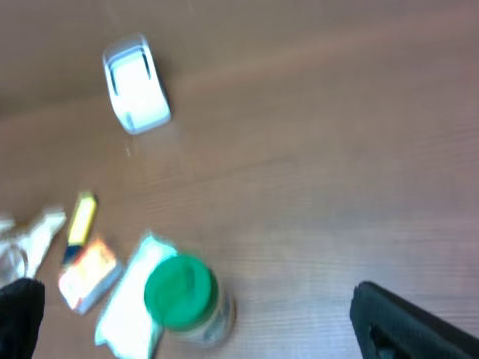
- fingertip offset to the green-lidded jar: 0.9 centimetres left, then 14.0 centimetres down, then 13.2 centimetres forward.
